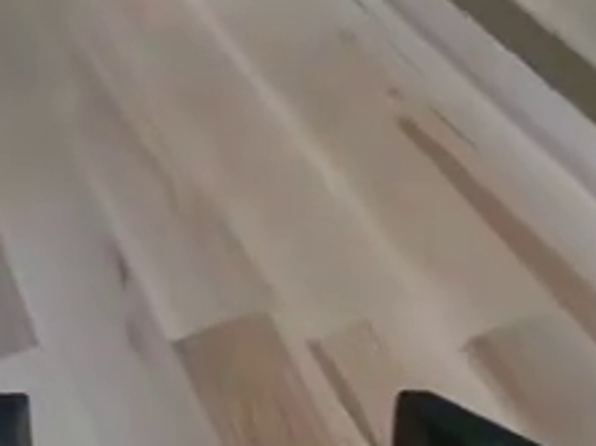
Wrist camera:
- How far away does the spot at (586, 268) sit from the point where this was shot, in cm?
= 34.6
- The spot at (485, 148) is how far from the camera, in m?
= 0.392
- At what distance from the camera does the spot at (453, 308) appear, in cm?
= 33.0
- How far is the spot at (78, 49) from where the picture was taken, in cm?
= 43.7
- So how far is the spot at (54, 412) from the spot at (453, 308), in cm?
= 14.9
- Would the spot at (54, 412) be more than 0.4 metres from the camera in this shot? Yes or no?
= no
